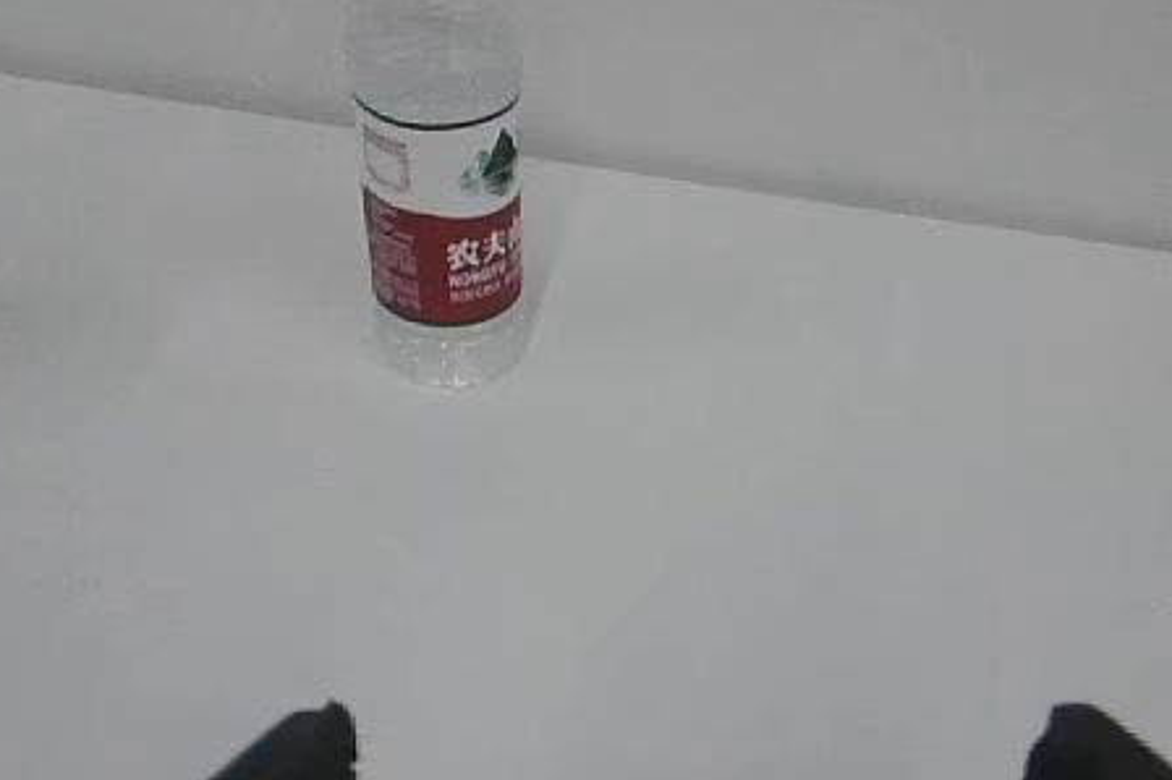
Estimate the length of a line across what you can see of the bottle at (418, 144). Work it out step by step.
Real size ≈ 5.8 cm
Opposite edges: (361, 150), (517, 135)
Size in pixels = √((517 − 361)² + (150 − 135)²) = 157 px
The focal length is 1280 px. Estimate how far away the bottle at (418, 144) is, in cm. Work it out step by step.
Depth = focal length × real size / size in pixels = 1280 × 5.8 / 157 = 47.3 cm
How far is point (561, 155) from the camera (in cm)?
69.9
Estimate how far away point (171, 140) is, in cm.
65.2
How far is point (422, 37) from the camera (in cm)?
45.1
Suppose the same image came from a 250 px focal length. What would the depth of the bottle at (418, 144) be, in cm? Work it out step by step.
Depth = focal length × real size / size in pixels = 250 × 5.8 / 157 = 9.2 cm
